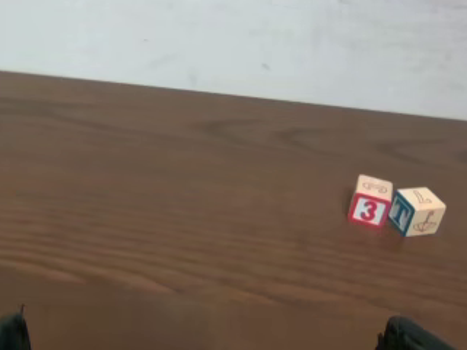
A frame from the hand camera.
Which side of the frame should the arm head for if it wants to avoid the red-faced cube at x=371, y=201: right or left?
left
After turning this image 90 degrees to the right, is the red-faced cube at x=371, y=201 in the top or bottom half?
bottom
